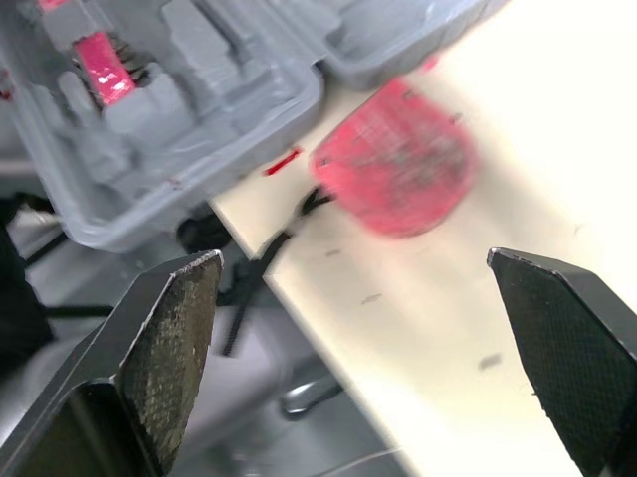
Q: How far off is pixel column 232, row 209 from whoever took this picture? Answer in cm.
A: 17.4
Q: From this vantage point, how far off is pixel column 269, row 174? Answer in cm.
A: 17.7
Q: distance from camera to the tape measure at column 397, row 165? Answer in cm.
A: 15.5
